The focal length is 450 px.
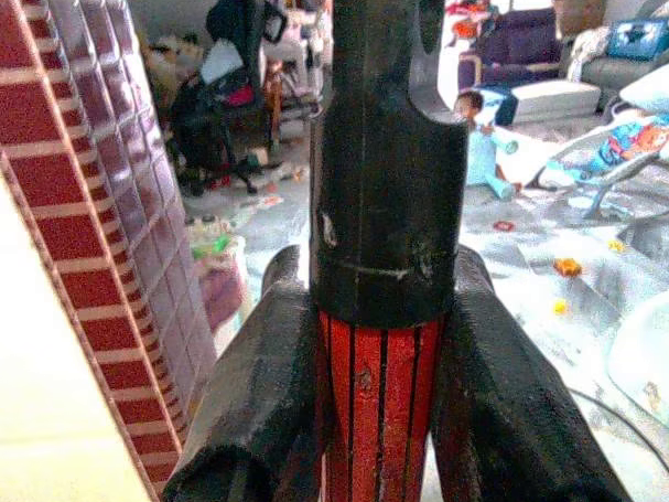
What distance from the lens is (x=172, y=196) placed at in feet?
1.766

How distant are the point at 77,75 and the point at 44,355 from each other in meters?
0.270

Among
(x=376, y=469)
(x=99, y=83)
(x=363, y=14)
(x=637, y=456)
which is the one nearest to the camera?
(x=363, y=14)

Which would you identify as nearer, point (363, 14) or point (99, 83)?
point (363, 14)

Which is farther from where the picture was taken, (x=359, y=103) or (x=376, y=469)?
(x=376, y=469)

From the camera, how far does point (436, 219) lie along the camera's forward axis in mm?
63

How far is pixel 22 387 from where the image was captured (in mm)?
457

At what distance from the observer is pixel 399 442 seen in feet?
0.256

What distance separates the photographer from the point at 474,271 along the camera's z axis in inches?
3.18

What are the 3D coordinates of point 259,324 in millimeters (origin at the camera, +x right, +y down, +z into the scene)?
(-12, 11, 69)

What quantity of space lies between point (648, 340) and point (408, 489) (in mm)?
1208

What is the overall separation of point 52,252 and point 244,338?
389 millimetres

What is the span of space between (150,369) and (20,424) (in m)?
0.174

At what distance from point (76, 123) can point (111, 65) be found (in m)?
0.094

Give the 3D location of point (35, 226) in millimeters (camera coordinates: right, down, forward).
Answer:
(-250, -20, 371)

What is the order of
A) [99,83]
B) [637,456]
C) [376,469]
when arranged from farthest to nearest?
[637,456], [99,83], [376,469]

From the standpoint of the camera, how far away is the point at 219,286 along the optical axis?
2.709 feet

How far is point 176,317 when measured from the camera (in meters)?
0.505

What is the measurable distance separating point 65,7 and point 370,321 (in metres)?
0.391

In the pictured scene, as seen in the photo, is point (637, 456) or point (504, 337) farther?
point (637, 456)

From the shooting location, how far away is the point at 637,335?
1046 mm

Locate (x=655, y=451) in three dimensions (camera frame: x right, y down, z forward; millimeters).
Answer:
(667, 418, 922)

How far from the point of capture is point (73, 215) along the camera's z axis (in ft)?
1.204
